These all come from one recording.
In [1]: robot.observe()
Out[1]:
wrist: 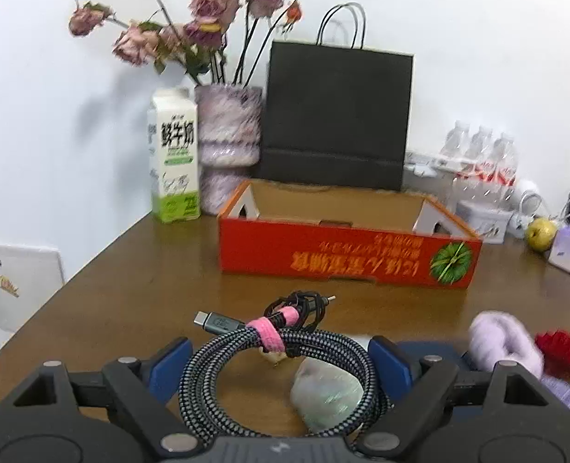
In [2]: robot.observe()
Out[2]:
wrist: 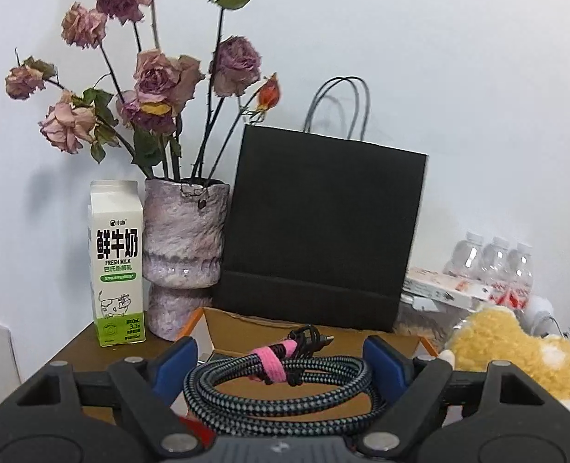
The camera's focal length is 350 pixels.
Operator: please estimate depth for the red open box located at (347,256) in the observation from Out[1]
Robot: 394 millimetres.
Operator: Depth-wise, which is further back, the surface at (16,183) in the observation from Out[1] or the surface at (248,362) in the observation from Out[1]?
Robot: The surface at (16,183) in the observation from Out[1].
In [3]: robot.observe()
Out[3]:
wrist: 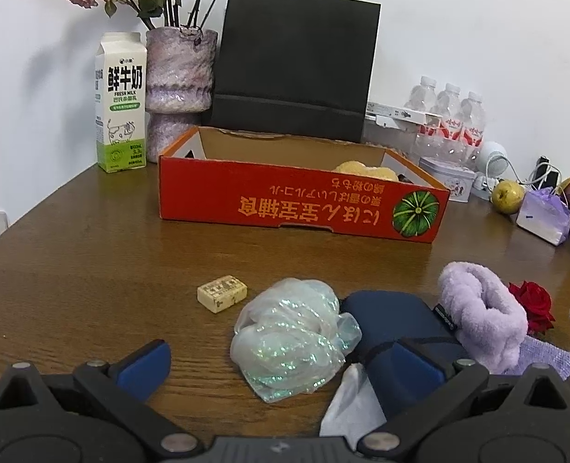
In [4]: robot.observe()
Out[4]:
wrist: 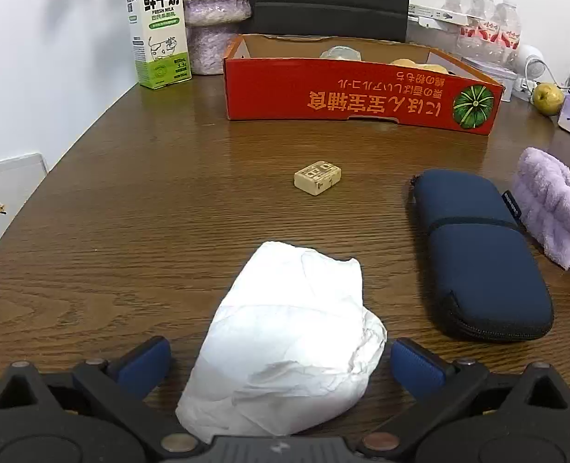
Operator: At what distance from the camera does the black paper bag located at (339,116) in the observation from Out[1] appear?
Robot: 571 millimetres.
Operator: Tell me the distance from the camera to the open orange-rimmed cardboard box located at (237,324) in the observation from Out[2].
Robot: 462 millimetres.
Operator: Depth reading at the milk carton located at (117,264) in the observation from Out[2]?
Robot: 424 millimetres.
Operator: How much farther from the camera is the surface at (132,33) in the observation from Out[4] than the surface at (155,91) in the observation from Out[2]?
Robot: 124 millimetres.
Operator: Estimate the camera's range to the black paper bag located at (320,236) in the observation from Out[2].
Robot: 457 millimetres.
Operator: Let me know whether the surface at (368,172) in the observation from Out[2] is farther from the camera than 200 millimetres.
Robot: Yes.
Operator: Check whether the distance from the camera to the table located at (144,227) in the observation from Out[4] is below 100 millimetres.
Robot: No.
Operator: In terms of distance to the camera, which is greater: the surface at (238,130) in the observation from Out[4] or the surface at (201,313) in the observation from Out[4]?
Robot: The surface at (238,130) in the observation from Out[4].
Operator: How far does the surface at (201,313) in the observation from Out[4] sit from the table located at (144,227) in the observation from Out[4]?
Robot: 90 millimetres.
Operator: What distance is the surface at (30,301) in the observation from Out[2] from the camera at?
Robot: 608 millimetres.
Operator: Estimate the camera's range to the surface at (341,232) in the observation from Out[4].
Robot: 220 millimetres.
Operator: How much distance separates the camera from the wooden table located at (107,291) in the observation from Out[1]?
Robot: 351 millimetres.
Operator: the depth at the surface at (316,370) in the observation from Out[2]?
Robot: 142 millimetres.
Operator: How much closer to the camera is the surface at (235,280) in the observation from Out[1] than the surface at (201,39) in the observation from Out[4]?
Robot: 104 millimetres.
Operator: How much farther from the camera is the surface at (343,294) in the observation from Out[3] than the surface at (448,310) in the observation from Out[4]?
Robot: 128 millimetres.
